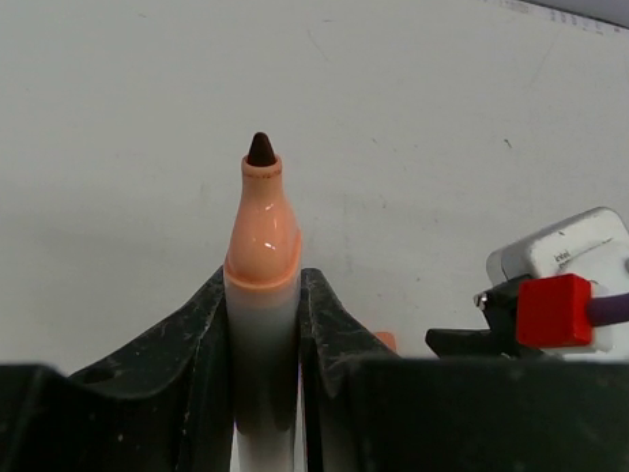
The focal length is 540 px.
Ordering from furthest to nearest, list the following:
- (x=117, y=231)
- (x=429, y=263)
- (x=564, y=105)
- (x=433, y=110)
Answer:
(x=564, y=105)
(x=433, y=110)
(x=429, y=263)
(x=117, y=231)

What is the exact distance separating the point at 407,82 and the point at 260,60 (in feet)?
0.437

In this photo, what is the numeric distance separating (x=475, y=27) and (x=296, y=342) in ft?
1.635

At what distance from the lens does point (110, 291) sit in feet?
1.154

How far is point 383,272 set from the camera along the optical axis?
0.403 meters

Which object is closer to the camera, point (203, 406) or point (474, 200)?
point (203, 406)

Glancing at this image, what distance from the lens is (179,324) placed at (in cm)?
9.9

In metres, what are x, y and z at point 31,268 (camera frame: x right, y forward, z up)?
(-0.187, 0.345, -0.022)

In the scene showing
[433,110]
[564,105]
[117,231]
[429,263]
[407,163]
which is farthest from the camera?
[564,105]

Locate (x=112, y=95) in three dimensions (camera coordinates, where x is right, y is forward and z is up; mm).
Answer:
(-158, 407, 110)

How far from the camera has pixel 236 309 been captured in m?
0.106

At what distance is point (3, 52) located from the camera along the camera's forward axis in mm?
400

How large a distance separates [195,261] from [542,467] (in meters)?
0.355

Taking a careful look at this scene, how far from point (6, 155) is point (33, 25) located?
0.123 meters

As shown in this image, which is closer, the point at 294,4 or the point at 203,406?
the point at 203,406

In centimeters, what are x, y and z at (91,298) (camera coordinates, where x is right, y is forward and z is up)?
(-14.7, 34.7, -4.1)

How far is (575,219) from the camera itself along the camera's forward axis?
0.568ft

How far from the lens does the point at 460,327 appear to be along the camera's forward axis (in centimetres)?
40.1

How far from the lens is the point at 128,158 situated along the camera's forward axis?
39.1 centimetres

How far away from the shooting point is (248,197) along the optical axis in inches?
3.85

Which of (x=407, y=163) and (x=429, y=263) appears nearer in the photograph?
(x=429, y=263)

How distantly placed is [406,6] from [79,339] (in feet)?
1.372

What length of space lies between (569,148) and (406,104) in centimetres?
15.8
